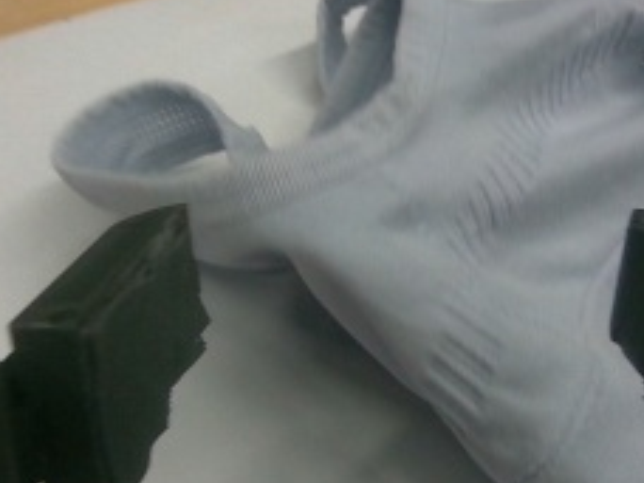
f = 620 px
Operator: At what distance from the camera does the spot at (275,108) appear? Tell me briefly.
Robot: 32.6 cm.
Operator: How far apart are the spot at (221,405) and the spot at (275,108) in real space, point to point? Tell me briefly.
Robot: Roughly 16.9 cm.
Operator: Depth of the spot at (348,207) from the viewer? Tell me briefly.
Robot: 17.6 cm, roughly.
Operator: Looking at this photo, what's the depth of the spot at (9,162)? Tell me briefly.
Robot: It's about 28.3 cm away.
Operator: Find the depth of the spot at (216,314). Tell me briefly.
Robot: I'd estimate 24.0 cm.
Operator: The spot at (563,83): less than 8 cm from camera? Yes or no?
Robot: No.
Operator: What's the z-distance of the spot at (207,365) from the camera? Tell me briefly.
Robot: Looks like 22.5 cm.
